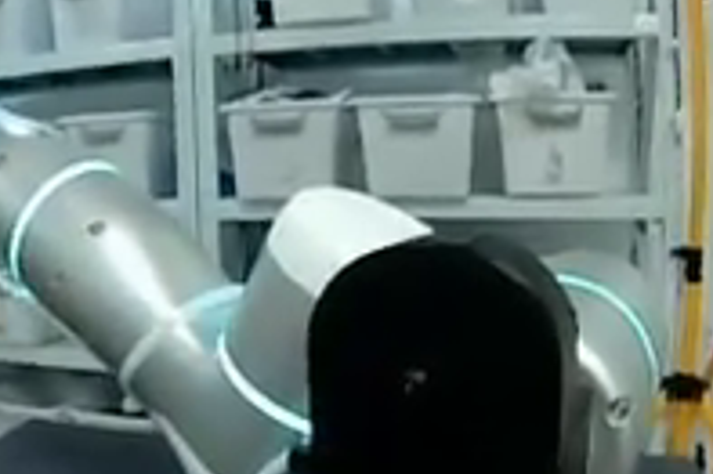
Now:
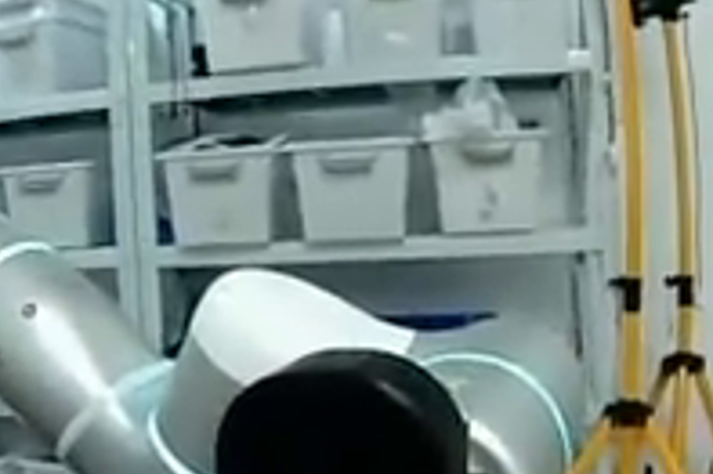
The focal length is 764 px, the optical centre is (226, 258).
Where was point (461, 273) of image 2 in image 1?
[522, 236]
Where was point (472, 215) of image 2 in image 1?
[537, 176]
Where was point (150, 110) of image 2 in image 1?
[213, 61]
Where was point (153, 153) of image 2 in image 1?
[217, 105]
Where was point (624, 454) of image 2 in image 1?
[677, 429]
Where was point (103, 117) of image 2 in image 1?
[166, 67]
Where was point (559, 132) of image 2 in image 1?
[625, 97]
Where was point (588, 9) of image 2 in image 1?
out of view
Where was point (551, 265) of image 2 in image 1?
[614, 232]
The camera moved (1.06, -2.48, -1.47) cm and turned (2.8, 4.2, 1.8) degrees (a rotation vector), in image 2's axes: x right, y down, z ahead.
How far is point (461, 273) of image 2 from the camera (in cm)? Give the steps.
In image 1: (522, 236)
Lens distortion: too large to triangulate
Depth by eye: about 202.8 cm
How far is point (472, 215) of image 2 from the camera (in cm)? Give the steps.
In image 1: (537, 176)
Lens distortion: too large to triangulate
Depth by eye: about 171.2 cm
